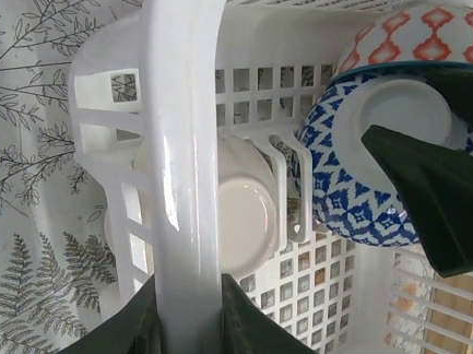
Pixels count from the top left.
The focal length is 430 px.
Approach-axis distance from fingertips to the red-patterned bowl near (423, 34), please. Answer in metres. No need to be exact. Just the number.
0.14
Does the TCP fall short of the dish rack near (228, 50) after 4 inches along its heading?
yes
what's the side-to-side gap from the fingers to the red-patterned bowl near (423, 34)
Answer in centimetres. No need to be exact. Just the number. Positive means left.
-12
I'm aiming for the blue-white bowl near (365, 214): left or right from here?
right
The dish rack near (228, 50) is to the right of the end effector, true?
yes
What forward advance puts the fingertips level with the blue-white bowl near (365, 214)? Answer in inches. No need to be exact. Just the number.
3
